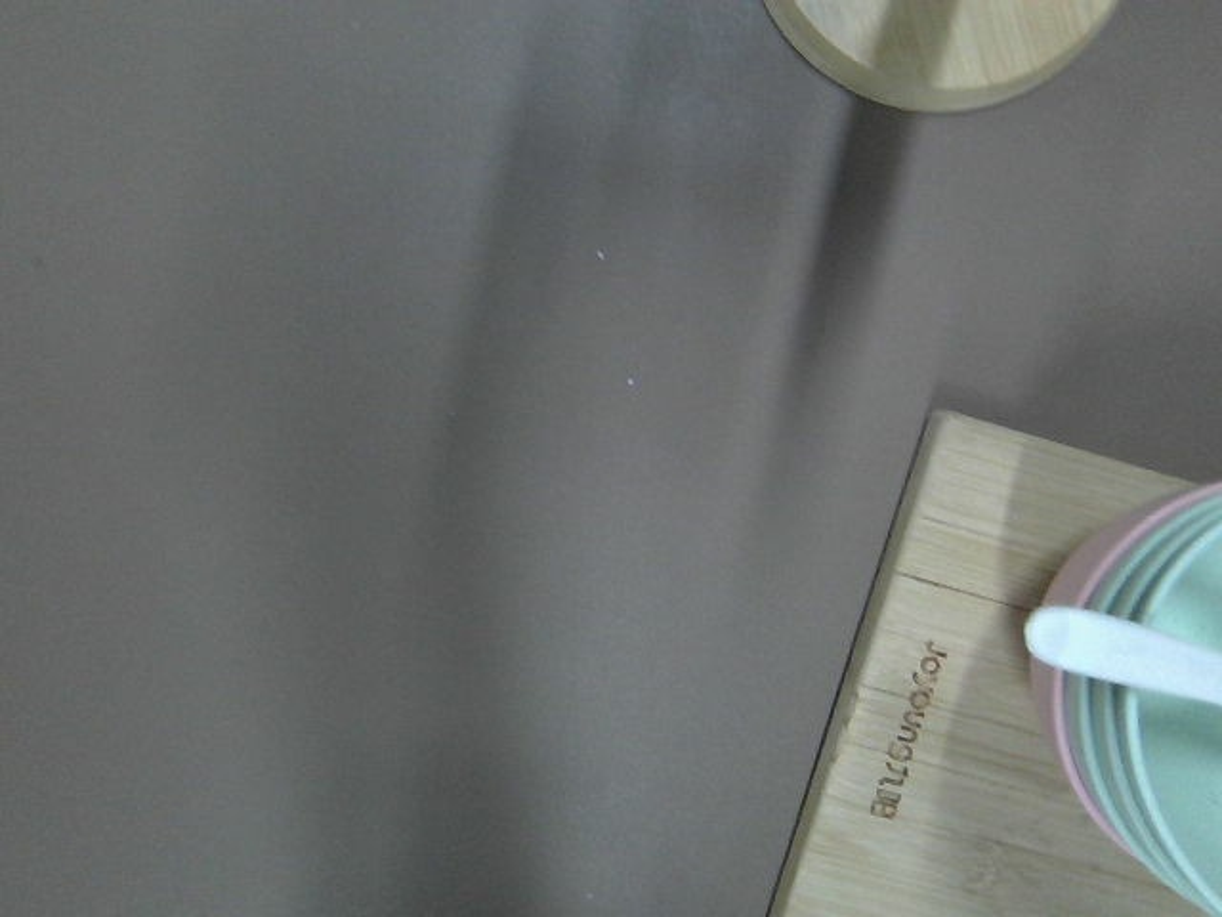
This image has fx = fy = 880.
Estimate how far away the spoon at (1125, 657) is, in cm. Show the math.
Physical size ≈ 1.6 cm
Edges: (1119, 682), (1134, 621)
Size in the image = √((1134 - 1119)² + (682 - 621)²) = 63 px
Depth = focal length · physical size / size in the image = 880 · 1.6 / 63 = 22.3 cm
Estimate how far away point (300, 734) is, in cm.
34.2
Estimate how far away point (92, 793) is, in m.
0.342
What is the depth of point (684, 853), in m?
0.346
